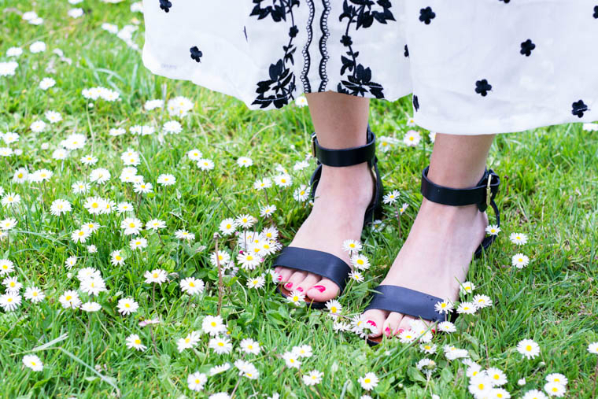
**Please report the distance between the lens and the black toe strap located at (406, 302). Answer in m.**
around 0.990 m

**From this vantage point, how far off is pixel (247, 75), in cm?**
around 91.4 cm

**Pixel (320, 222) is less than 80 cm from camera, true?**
no

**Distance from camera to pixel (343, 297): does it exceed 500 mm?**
yes

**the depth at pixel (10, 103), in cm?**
around 137.5 cm

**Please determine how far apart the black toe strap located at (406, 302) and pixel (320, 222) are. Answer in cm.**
around 15.9 cm

